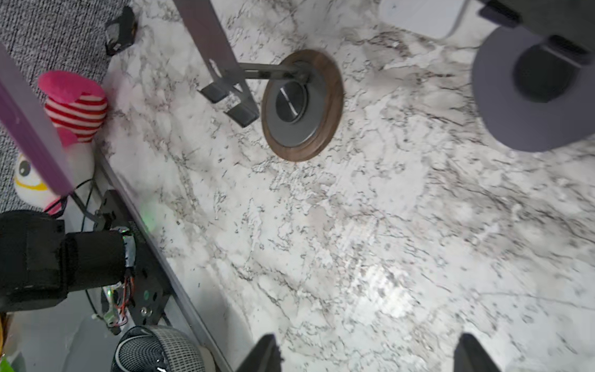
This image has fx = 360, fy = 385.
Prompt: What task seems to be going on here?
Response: Possibly handling stands on a table

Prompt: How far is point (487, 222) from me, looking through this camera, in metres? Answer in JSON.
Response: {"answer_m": 0.207}

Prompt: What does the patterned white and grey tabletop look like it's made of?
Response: Marble, or a marble-look surface

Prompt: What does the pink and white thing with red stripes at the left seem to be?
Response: A soft toy

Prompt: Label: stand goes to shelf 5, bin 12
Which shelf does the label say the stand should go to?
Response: Shelf 5

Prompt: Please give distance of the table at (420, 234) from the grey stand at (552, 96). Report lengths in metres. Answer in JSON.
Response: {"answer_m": 0.117}

